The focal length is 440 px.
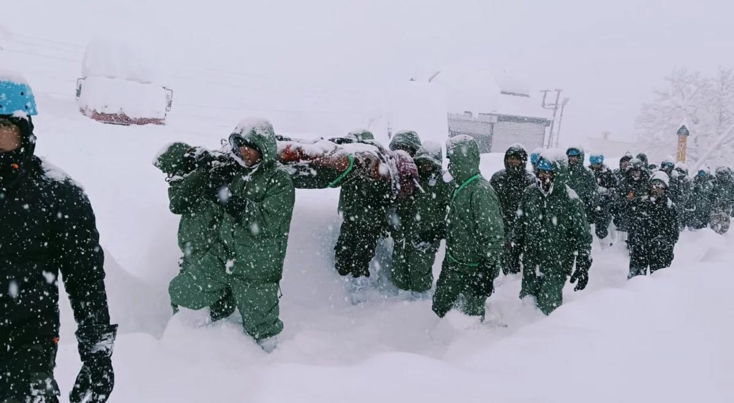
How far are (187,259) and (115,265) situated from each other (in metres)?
0.70

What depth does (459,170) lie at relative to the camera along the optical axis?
14.2ft

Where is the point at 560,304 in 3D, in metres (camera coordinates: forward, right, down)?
(4.94, 2.16, 1.15)

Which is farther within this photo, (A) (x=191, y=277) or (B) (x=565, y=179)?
(B) (x=565, y=179)

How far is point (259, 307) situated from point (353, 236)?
187 centimetres

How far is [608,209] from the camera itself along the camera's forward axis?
9.34 metres

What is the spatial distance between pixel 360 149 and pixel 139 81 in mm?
8785

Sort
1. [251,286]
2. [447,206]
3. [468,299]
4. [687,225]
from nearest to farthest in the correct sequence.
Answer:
1. [251,286]
2. [468,299]
3. [447,206]
4. [687,225]

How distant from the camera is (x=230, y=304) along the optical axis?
4.26 m

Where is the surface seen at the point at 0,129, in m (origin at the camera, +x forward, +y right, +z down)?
(1.76, -1.46, -0.29)

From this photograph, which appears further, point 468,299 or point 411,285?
point 411,285

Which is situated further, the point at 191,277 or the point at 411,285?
the point at 411,285

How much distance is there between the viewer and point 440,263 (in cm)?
664

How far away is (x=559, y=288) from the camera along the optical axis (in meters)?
4.90

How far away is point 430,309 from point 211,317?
2.53m

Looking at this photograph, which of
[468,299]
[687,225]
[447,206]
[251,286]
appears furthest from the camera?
[687,225]

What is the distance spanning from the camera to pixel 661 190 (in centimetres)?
587

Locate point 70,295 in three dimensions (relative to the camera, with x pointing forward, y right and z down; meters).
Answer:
(2.03, -1.36, 0.43)

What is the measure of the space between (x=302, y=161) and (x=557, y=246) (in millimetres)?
2908

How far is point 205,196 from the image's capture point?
4027 millimetres

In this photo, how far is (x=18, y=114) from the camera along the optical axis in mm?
1791

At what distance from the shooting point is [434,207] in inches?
213

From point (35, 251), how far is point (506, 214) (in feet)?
18.6
